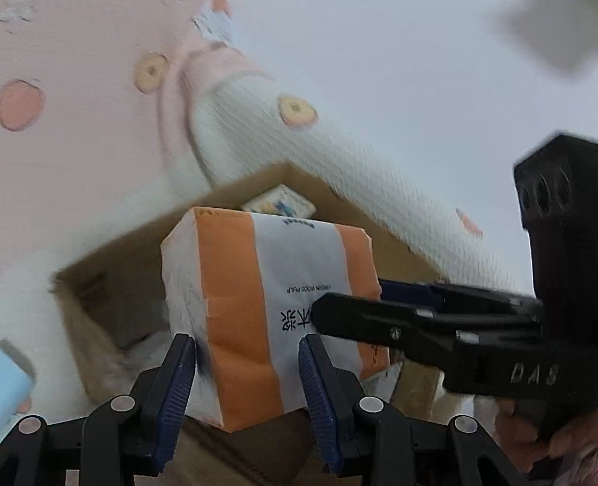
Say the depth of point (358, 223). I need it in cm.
36.9
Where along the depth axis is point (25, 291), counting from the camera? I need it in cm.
28.3
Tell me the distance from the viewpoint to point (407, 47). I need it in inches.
15.5
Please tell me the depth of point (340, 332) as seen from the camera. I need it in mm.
135
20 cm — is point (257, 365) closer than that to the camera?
yes
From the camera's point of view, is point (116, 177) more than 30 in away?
no
